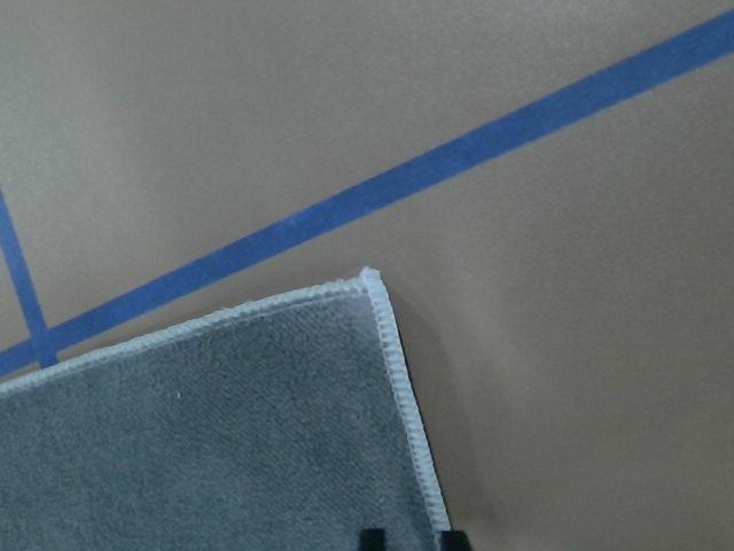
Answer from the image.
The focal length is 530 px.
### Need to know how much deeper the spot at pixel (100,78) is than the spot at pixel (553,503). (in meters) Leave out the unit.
0.046

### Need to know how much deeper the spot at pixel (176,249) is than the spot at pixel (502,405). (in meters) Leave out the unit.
0.035

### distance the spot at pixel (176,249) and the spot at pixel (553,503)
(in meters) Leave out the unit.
0.150

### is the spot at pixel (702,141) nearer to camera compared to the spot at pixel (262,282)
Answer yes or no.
yes

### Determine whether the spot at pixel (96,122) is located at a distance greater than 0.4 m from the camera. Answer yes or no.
no

